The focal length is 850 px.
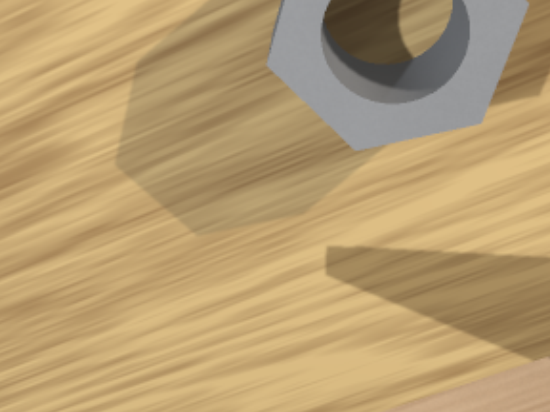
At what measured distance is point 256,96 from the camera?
0.17 meters

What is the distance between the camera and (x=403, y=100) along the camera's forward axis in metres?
0.14

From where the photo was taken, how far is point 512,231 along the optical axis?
17.8 centimetres

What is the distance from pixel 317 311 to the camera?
0.625 ft

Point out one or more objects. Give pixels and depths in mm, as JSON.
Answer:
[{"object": "nut", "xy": [417, 82], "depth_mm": 150}]

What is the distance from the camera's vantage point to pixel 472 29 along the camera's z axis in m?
0.14
